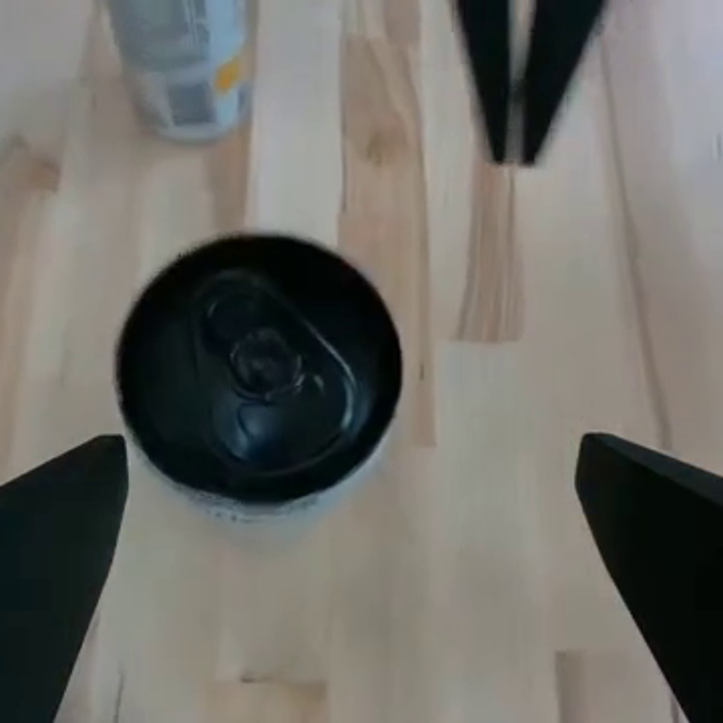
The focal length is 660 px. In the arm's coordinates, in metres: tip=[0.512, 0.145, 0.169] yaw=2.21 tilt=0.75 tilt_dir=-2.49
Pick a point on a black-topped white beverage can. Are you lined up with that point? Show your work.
Black-topped white beverage can: at (260, 382)
Going straight down, the gripper lands at: (365, 479)
Error right in the image ≈ -0.019 m
Error up in the image ≈ 0.018 m
Image right, in the arm's axes = (cos(yaw), sin(yaw)) = (cos(2.21), sin(2.21)) = (-0.597, 0.803)
Image up, in the arm's axes = (-sin(yaw), cos(yaw)) = (-0.803, -0.597)
Move = error right × image right + error up × image up = -0.019 × (-0.597, 0.803) + 0.018 × (-0.803, -0.597) = (-0.003, -0.026) m
New position = tip + move = (0.512, 0.145) + (-0.003, -0.026) = (0.509, 0.119) m
Length of the move = √((-0.003)² + (-0.026)²) = 0.026 m
Lined up (within 0.02 m)? 0.026 ≥ 0.02, so no
